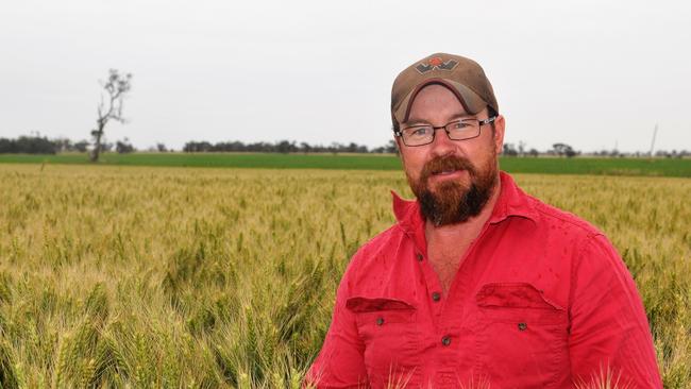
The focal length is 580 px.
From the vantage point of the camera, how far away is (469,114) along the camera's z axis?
1.76 m

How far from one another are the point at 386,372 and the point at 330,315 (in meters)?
0.62

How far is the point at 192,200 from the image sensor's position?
307 inches

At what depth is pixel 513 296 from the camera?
1.63 metres

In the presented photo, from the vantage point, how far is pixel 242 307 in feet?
7.06

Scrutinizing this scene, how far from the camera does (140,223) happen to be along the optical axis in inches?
187

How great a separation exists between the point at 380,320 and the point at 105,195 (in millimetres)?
7128

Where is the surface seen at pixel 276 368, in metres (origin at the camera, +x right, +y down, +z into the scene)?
(-0.20, 0.50, 1.69)

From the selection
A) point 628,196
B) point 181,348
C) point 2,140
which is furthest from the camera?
point 2,140

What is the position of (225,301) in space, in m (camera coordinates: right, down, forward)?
(-0.51, 0.46, 2.47)

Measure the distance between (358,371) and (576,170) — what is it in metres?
35.2

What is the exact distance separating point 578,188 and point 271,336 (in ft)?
32.9

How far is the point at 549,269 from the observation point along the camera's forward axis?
64.0 inches

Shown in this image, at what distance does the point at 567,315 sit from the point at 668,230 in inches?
147

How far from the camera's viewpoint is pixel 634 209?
6.18 m

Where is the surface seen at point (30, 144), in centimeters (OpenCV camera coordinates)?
(-4237, -679, 7800)

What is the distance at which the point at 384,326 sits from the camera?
179 centimetres

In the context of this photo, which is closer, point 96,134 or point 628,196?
point 628,196

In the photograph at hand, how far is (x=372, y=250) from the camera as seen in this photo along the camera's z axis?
2.02 m

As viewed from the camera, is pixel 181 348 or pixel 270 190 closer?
pixel 181 348

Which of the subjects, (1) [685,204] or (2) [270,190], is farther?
(2) [270,190]

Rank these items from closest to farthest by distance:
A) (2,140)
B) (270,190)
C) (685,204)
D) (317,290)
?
(317,290) → (685,204) → (270,190) → (2,140)

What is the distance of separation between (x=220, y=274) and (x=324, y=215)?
2055 mm
